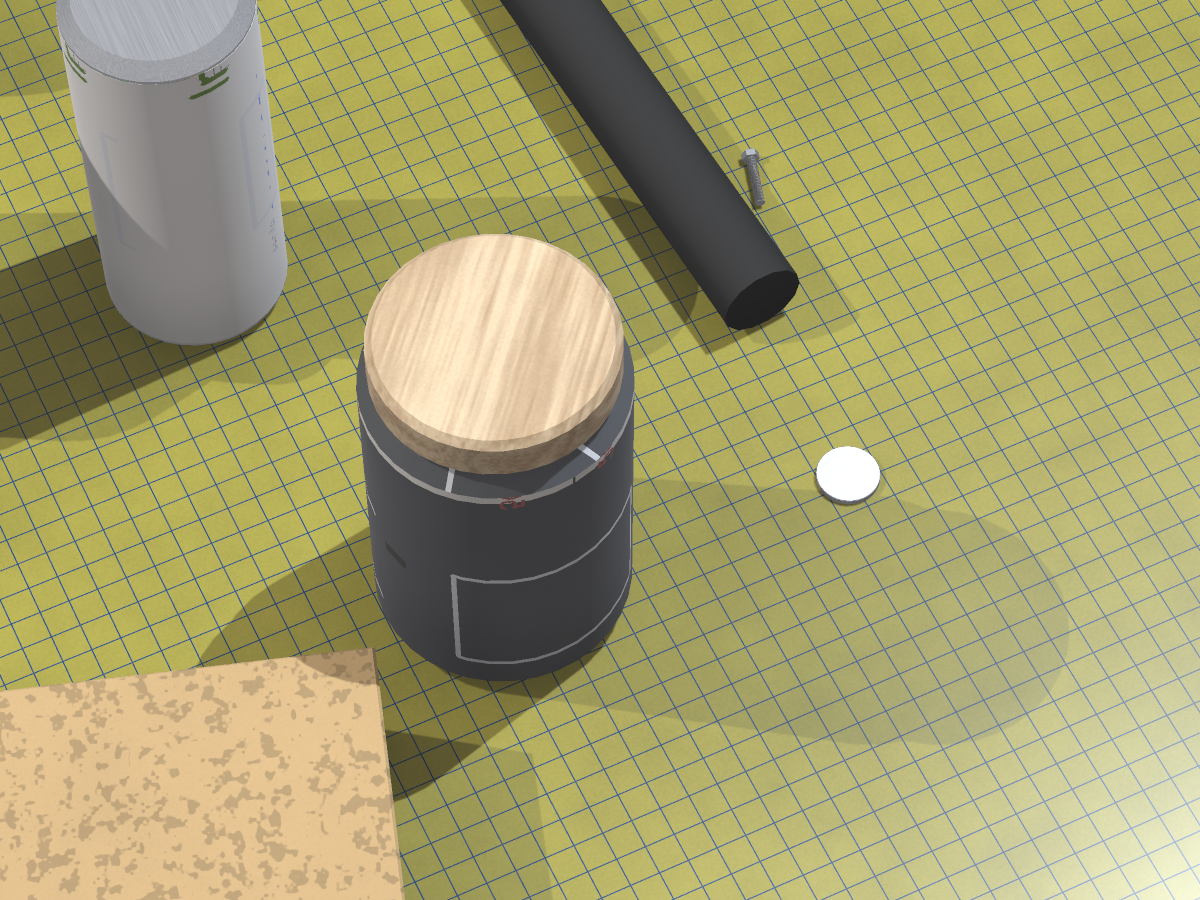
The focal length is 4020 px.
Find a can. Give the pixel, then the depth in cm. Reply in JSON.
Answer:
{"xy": [178, 161], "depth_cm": 108.4}

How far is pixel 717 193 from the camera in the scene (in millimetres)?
1162

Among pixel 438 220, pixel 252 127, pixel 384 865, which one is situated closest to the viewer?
pixel 384 865

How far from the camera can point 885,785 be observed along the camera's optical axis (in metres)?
1.090

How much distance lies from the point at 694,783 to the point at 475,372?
146mm

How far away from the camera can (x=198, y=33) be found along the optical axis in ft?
3.465

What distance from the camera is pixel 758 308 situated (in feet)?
3.805

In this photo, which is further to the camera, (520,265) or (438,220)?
(438,220)

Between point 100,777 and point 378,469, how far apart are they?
107 mm

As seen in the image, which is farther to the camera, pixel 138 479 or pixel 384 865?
pixel 138 479

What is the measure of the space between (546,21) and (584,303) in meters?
0.197

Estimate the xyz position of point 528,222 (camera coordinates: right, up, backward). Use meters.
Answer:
(-0.021, 0.067, -1.188)

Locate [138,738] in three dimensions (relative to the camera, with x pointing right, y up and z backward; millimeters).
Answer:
(-120, -75, -1045)

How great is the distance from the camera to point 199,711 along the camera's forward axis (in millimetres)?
1049

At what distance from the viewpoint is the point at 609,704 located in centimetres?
110.3

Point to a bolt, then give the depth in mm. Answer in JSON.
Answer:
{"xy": [754, 176], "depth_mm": 1192}

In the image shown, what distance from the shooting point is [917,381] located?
3.800ft

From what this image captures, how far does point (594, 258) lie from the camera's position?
1181 mm

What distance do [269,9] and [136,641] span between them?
0.728 ft
